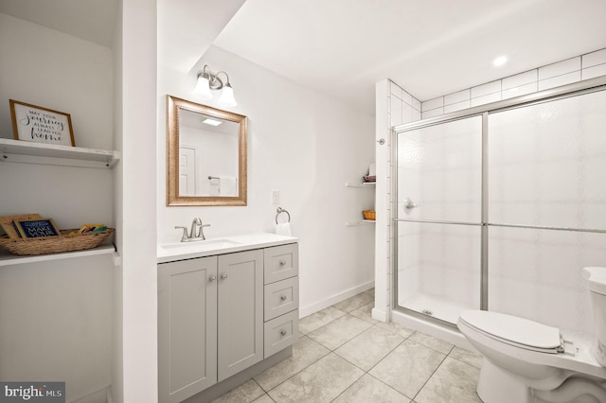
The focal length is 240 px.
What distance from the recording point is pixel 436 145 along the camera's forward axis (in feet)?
7.93

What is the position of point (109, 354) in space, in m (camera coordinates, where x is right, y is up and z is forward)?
(-1.13, -0.89, 1.39)

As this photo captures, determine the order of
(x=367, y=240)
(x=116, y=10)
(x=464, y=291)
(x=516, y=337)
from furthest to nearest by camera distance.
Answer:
(x=367, y=240)
(x=464, y=291)
(x=516, y=337)
(x=116, y=10)

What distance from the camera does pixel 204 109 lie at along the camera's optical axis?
5.83 ft

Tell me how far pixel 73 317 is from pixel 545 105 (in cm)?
344

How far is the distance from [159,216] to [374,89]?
7.84 feet

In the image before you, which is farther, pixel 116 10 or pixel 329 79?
pixel 329 79

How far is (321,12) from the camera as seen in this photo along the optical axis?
1530 millimetres

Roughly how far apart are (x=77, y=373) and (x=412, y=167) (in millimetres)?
2974

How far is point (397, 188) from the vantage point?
95.3 inches

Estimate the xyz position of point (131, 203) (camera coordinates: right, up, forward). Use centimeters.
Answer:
(-72, -1, 100)

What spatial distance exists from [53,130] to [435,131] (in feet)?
9.24

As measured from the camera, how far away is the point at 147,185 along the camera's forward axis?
1.03 meters

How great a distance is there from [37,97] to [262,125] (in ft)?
4.48

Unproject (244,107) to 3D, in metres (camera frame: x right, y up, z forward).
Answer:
(-0.50, 0.80, 2.03)

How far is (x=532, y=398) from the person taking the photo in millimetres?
1278

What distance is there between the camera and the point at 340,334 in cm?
212

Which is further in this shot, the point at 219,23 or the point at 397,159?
the point at 397,159

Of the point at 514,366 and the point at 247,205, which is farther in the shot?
the point at 247,205

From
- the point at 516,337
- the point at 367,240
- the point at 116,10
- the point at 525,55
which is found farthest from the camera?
the point at 367,240

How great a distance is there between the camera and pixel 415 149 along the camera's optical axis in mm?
2436

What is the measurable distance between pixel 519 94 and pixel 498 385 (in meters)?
2.46

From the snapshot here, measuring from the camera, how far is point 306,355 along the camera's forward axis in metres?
1.83
